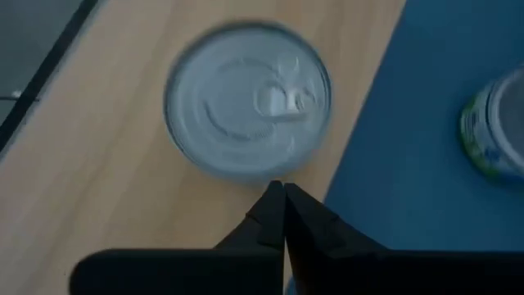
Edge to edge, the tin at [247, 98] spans 8 centimetres.
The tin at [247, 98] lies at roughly 13 centimetres from the camera.
